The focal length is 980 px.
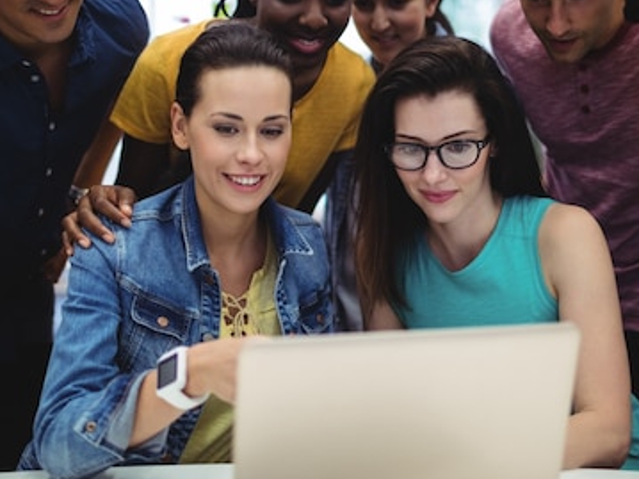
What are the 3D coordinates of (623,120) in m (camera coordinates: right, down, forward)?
(0.67, -0.26, 2.14)

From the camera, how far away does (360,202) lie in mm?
1880

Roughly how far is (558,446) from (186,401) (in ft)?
1.53

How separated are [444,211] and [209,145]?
428 mm

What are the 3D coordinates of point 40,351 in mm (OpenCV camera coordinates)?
(-561, 225, 2003)

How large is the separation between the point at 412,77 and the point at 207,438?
2.35 ft

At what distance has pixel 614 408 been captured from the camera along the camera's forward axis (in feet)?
5.09

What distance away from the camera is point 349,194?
2.07 metres

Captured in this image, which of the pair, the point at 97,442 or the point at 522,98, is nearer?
the point at 97,442

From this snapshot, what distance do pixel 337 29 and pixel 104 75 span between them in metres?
0.52

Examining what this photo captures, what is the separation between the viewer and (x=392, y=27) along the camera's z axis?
2.49m

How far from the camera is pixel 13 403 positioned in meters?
1.98

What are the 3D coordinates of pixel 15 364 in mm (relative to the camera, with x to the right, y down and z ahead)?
(-622, 254, 2039)

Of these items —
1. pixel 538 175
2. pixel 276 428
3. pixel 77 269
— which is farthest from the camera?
pixel 538 175

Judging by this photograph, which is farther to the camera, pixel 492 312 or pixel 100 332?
pixel 492 312

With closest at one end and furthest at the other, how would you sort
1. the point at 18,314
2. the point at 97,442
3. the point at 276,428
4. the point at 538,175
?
the point at 276,428
the point at 97,442
the point at 538,175
the point at 18,314

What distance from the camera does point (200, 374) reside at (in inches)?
47.4

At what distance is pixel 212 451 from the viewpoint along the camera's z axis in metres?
1.62

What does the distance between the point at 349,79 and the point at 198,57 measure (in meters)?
0.57

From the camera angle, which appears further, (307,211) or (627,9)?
(307,211)

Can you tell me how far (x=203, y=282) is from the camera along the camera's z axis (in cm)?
164

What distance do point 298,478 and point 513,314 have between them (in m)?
0.88

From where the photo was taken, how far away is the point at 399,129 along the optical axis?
176 cm
